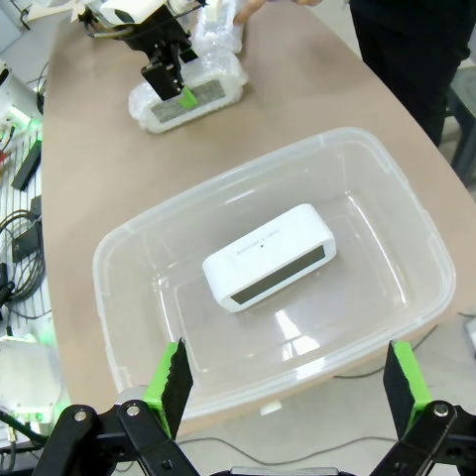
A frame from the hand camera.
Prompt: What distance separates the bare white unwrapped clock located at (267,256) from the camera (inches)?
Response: 13.9 inches.

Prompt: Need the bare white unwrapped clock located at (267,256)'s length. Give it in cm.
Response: 13.2 centimeters.

